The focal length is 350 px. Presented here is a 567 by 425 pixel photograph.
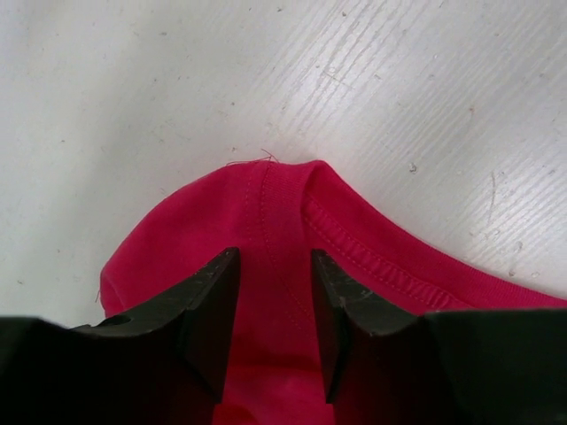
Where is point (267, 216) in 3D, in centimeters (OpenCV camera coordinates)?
(-0.8, 0.0, 15.2)

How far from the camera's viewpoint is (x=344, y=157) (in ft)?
0.514

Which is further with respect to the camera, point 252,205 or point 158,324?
point 252,205

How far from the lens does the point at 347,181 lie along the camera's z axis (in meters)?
0.159

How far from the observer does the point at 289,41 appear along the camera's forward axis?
0.497 feet

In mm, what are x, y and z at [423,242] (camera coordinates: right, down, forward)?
(61, 11, 155)

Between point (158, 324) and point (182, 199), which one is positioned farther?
point (182, 199)

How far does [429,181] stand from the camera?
151mm

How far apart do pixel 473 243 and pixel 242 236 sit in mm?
102

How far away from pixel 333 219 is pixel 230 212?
47mm

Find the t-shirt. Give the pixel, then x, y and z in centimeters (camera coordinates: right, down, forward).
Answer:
(275, 213), at (-0.5, -0.2, 15.2)

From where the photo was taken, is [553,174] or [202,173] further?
[202,173]

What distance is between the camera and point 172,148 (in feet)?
0.570

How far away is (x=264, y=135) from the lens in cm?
16.2

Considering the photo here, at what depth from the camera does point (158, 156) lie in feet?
0.579

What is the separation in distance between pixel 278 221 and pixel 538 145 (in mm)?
111

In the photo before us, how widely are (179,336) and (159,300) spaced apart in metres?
0.023

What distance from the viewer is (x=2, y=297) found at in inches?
8.65
